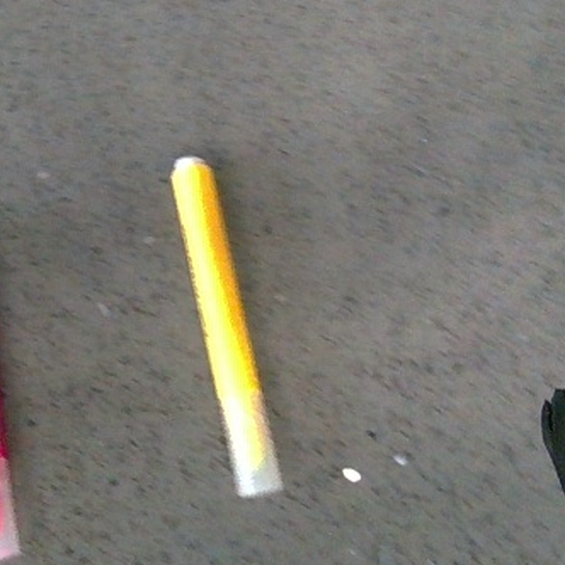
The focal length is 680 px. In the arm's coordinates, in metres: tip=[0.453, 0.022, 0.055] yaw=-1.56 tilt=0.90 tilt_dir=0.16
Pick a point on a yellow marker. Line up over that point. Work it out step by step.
Yellow marker: pixel (254, 456)
Where the gripper would land: (297, 463)
Offset right in the image: about -0.015 m
Offset up in the image: about 0.002 m
Image right, in the arm's axes = (cos(yaw), sin(yaw)) = (cos(-1.56), sin(-1.56)) = (0.011, -1.000)
Image up, in the arm's axes = (-sin(yaw), cos(yaw)) = (1.000, 0.011)
Move = offset right * image right + offset up * image up = -0.015 * (0.011, -1.000) + 0.002 * (1.000, 0.011) = (0.002, 0.015) m
New position = tip + move = (0.453, 0.022) + (0.002, 0.015) = (0.455, 0.037) m
Distance to move = sqrt(0.002^2 + 0.015^2) = 0.015 m
Lined up to begin with (within 0.02 m)? 0.015 < 0.02, so yes
